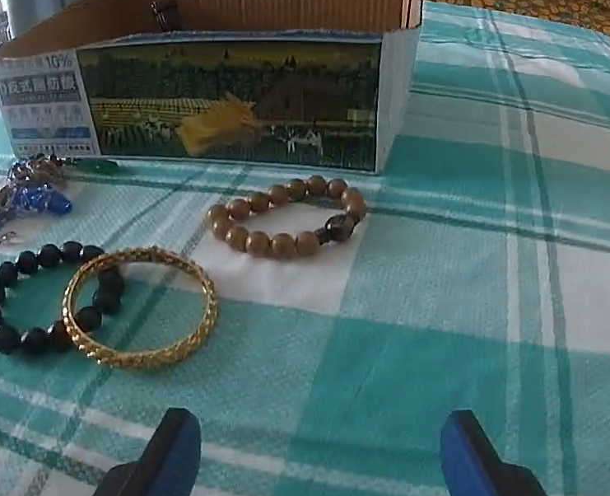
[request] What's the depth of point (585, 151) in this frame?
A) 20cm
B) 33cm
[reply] B
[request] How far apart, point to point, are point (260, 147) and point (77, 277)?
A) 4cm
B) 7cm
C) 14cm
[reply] C
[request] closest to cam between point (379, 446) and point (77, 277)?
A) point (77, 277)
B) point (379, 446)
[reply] B
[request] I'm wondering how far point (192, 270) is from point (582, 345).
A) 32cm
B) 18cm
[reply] B
